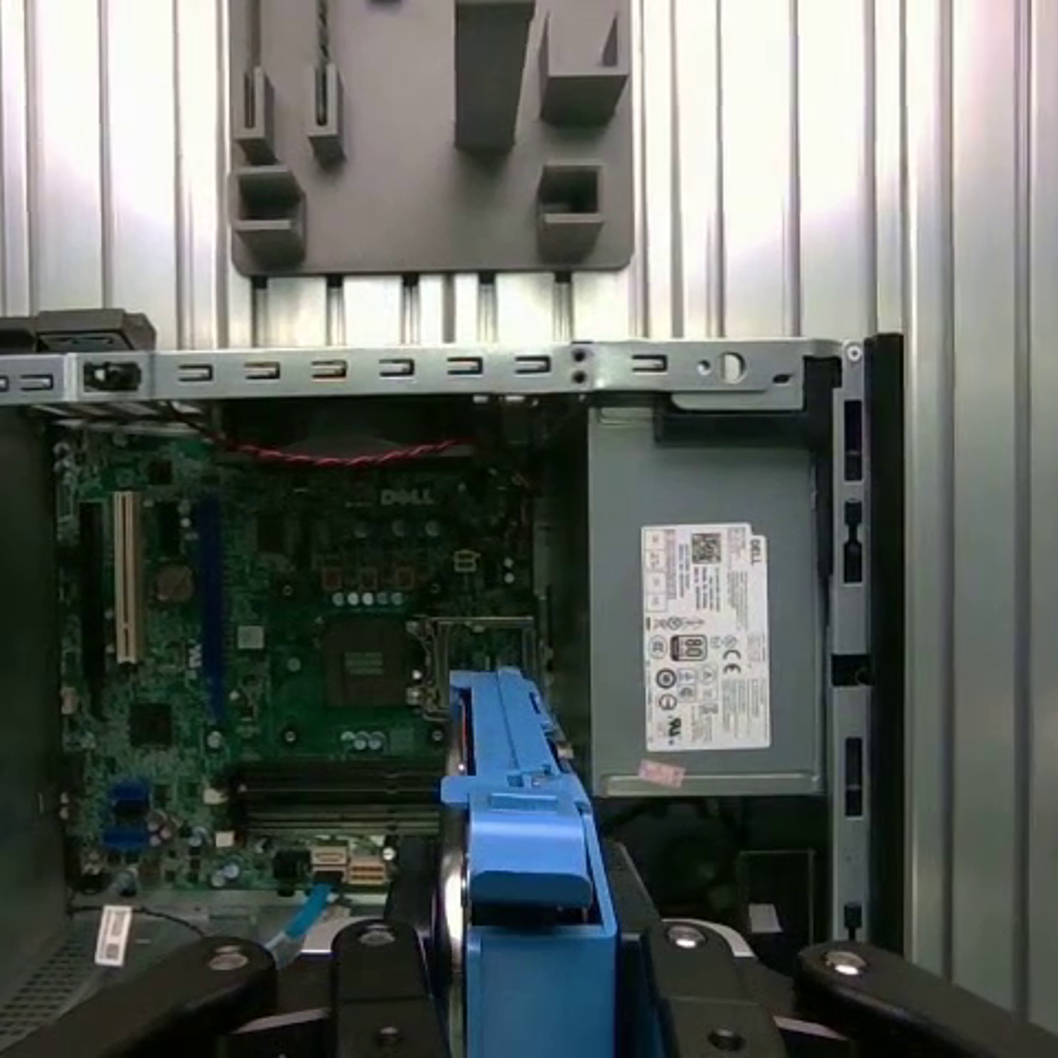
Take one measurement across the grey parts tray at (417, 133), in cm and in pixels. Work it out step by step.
Actual span: about 20.1 cm
Edge pixels: (234, 137), (631, 137)
Span in the image = 631 - 234 = 397 px
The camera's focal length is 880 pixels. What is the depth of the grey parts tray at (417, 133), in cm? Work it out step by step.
Depth = focal length * actual span / span in the image = 880 * 20.1 / 397 = 44.6 cm
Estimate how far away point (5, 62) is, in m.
0.456
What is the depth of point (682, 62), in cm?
45.2
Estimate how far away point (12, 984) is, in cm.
38.4
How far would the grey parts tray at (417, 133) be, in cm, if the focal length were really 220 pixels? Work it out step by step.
Depth = focal length * actual span / span in the image = 220 * 20.1 / 397 = 11.1 cm
